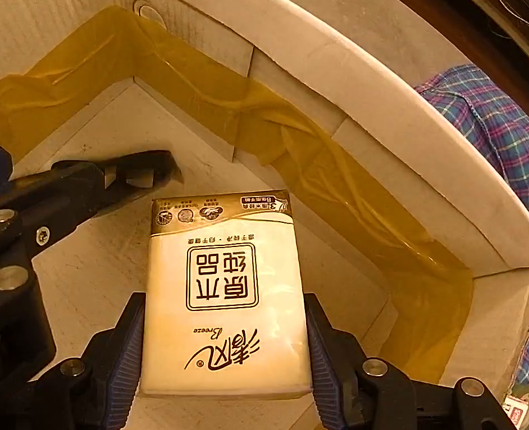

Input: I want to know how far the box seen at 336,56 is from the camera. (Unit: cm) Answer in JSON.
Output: {"result_cm": 9.4}
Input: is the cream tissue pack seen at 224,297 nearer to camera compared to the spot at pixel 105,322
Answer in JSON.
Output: {"result": true}
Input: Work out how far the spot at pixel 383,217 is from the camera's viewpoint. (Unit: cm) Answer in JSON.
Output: {"result_cm": 13.8}
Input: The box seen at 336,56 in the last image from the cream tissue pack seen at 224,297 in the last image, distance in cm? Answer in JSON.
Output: {"result_cm": 8.1}
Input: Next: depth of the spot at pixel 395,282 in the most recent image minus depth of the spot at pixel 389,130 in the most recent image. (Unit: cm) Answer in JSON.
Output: {"result_cm": 6.9}
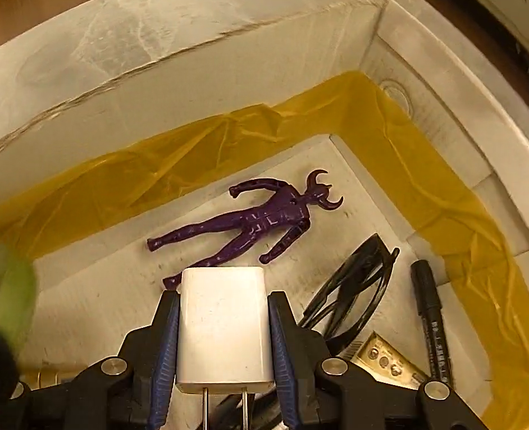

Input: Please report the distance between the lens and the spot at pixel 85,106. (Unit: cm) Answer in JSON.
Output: {"result_cm": 9.4}
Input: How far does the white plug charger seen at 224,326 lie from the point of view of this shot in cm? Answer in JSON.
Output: {"result_cm": 10.6}
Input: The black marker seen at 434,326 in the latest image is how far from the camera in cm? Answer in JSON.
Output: {"result_cm": 17.8}
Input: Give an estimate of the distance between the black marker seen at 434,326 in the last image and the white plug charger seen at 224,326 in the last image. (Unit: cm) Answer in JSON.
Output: {"result_cm": 13.8}
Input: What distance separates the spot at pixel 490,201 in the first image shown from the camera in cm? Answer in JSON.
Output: {"result_cm": 9.0}
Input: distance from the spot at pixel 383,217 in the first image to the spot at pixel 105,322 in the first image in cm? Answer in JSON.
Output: {"result_cm": 14.9}
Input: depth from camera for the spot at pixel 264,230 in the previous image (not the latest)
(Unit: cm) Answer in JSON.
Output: {"result_cm": 11.9}
